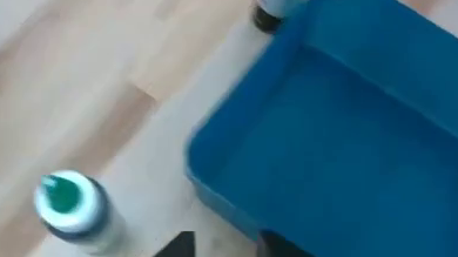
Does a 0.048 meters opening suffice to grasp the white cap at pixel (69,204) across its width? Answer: yes
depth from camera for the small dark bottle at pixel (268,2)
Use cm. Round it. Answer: Looks like 29 centimeters.
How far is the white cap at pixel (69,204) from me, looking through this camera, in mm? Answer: Somewhere near 171 millimeters.
